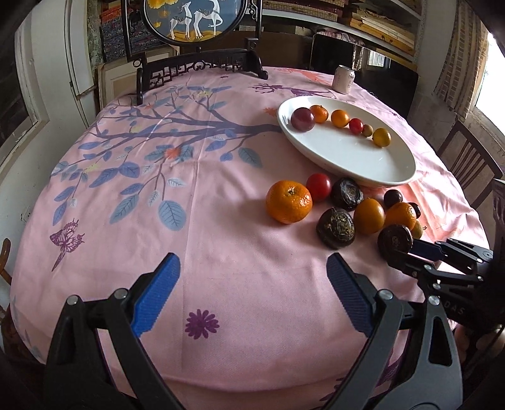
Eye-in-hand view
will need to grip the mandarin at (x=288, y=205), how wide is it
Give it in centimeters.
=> The mandarin at (x=288, y=205): about 4.6 cm.
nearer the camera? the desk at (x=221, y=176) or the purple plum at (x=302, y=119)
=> The nearer one is the desk.
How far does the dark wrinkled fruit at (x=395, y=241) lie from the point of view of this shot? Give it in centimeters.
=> That's 16.0 cm.
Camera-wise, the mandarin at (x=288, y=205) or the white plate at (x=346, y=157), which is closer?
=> The closer one is the mandarin.
